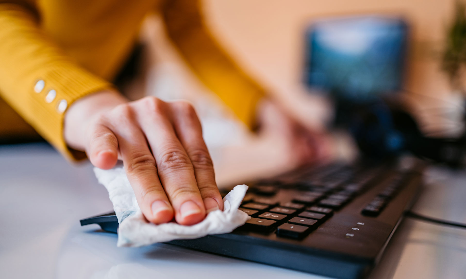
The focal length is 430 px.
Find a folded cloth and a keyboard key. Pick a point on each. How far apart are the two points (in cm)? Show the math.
Folded cloth: pixel (165, 231), depth ≈ 28.0 cm
Keyboard key: pixel (292, 230), depth ≈ 28.5 cm
Gap in the image plane ≈ 8.3 cm
Depth gap = 28.5 - 28.0 = 0.5 cm
Total distance = sqrt(gap in the image plane^2 + depth gap^2) = sqrt(8.3^2 + 0.5^2) = 8.3 cm
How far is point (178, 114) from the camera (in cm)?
37.7
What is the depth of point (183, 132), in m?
0.370
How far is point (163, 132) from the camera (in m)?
0.350
